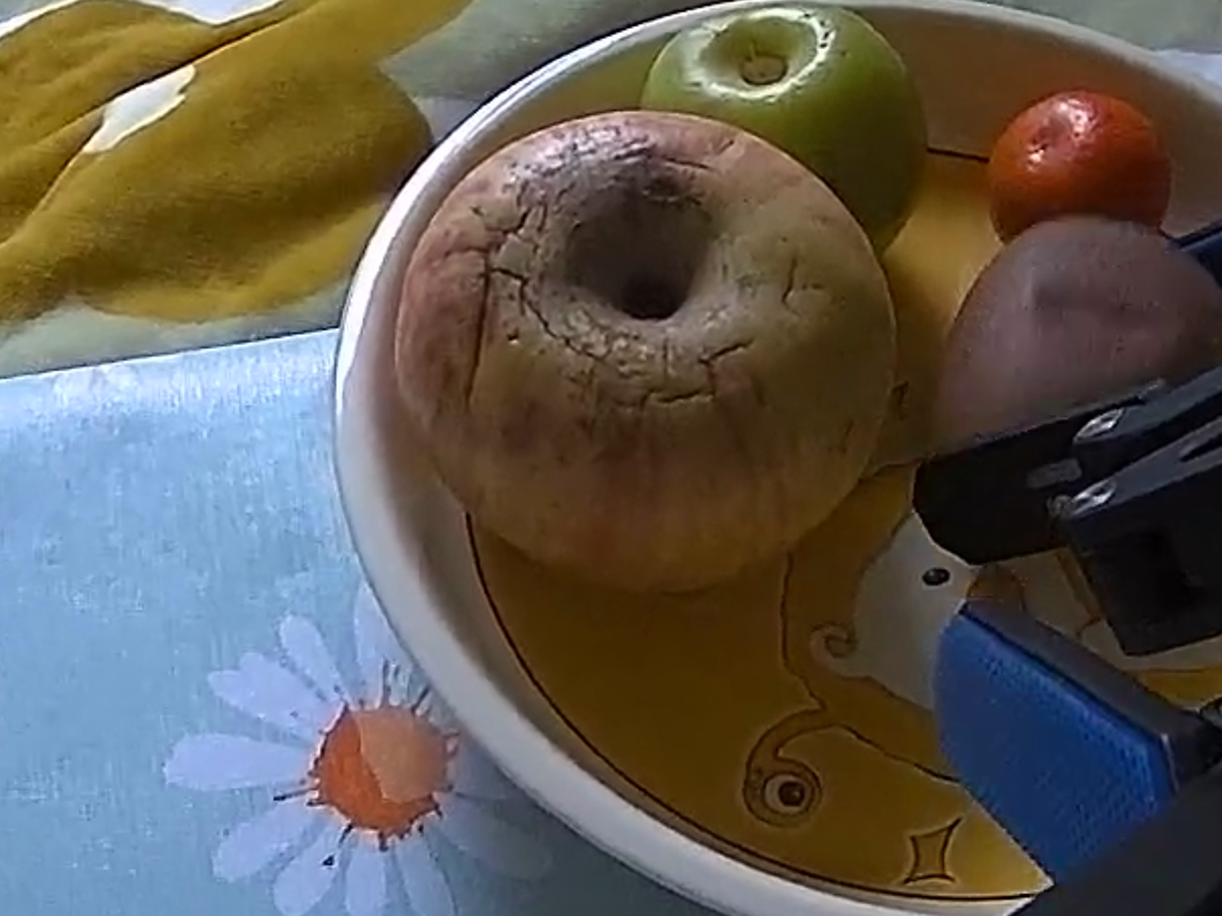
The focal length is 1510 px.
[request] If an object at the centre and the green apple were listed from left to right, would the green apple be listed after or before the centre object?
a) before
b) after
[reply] b
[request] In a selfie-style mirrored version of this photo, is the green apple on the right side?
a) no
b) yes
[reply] a
